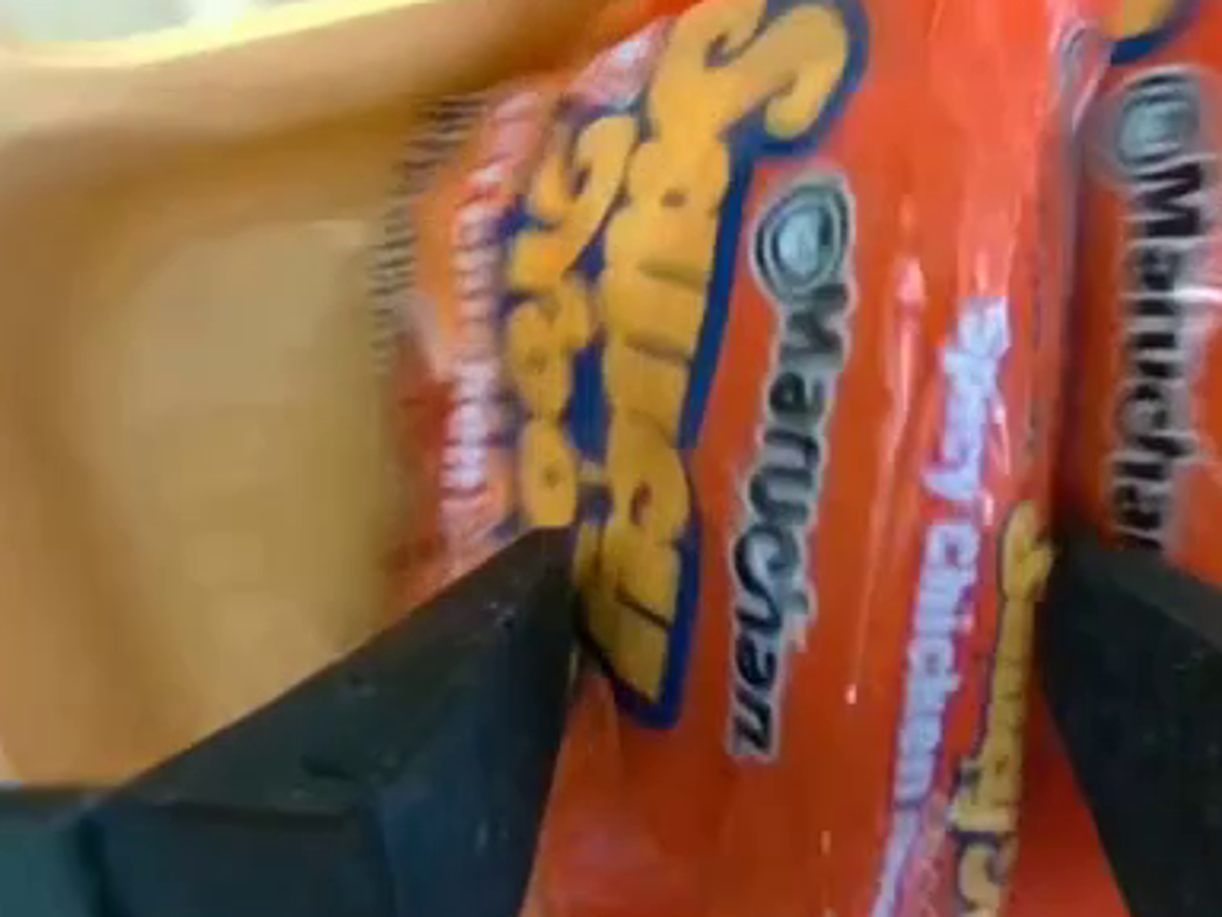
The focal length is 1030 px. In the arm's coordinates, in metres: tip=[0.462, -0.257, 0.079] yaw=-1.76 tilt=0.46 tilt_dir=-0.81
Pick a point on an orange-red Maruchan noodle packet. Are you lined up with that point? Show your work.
Orange-red Maruchan noodle packet: at (743, 221)
Where the gripper would land: (786, 584)
Offset right in the image ≈ -0.011 m
Offset up in the image ≈ 0.035 m
Image right, in the arm's axes = (cos(yaw), sin(yaw)) = (cos(-1.76), sin(-1.76)) = (-0.188, -0.982)
Image up, in the arm's axes = (-sin(yaw), cos(yaw)) = (0.982, -0.188)
Move = offset right × image right + offset up × image up = -0.011 × (-0.188, -0.982) + 0.035 × (0.982, -0.188) = (0.036, 0.004) m
Target = tip + move = (0.462, -0.257) + (0.036, 0.004) = (0.498, -0.253) m
Distance to move = √(0.036² + 0.004²) = 0.036 m
Lined up (within 0.02 m)? 0.036 ≥ 0.02, so no
